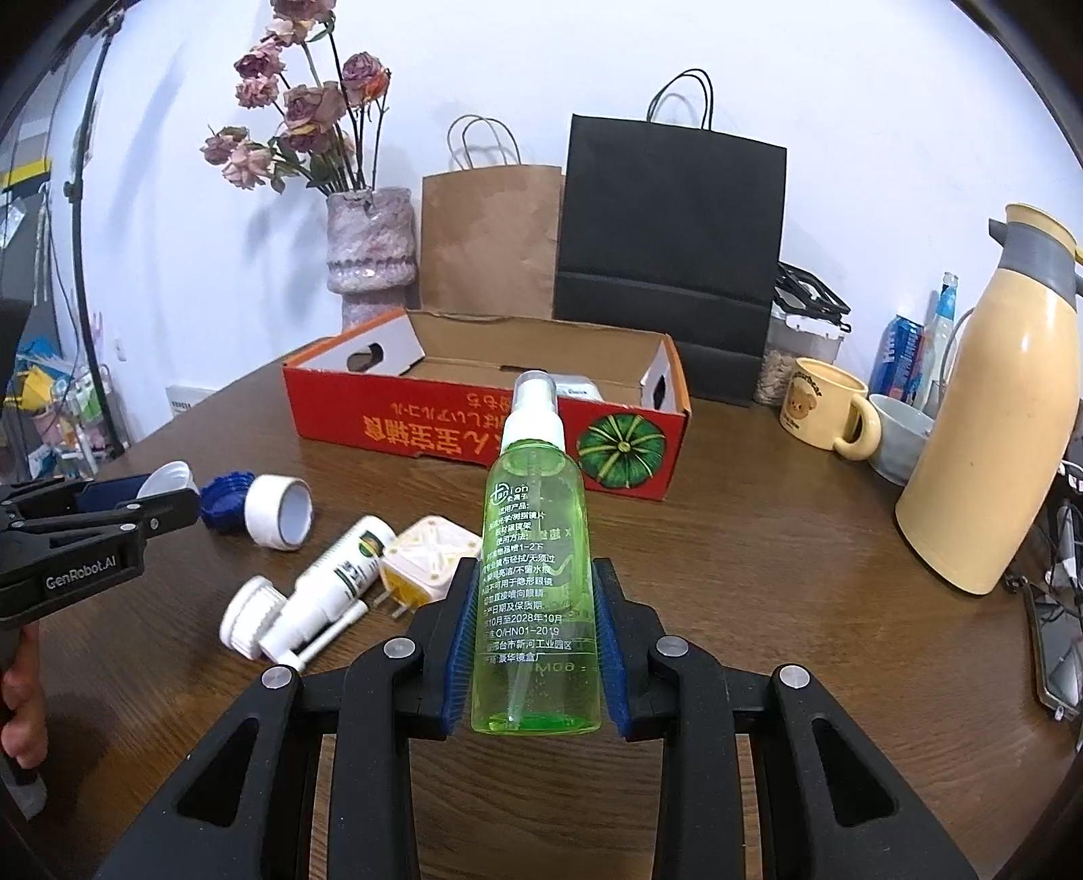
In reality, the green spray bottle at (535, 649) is 2.8 cm wide.
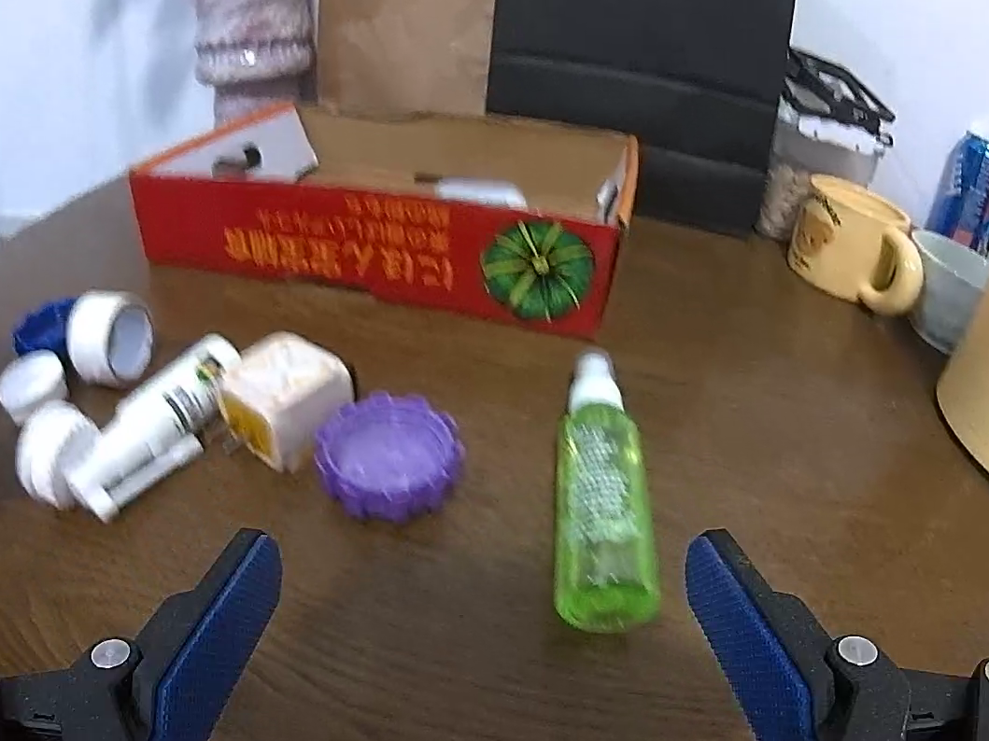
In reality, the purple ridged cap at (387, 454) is 5.3 cm wide.
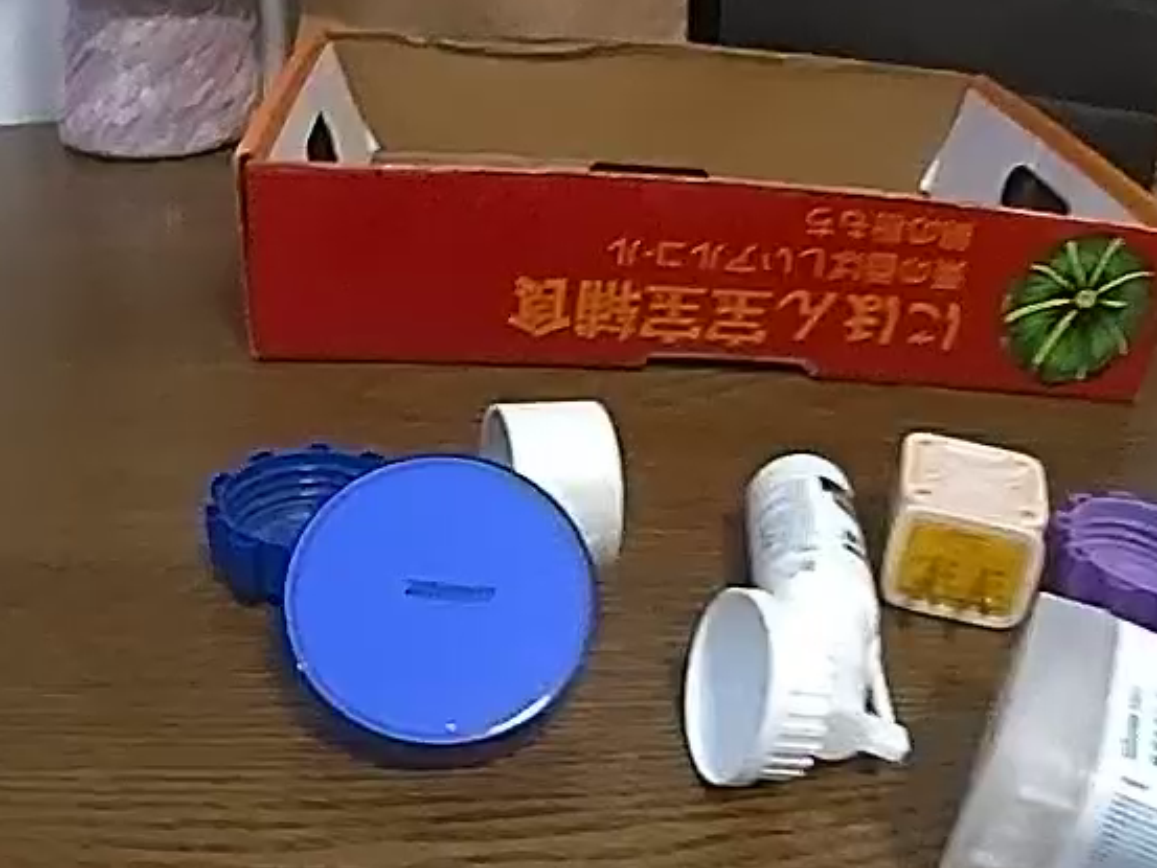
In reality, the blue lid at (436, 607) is 6.4 cm wide.
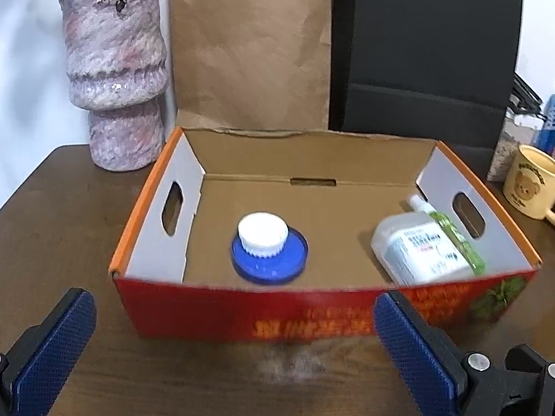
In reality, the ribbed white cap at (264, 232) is 4.1 cm wide.
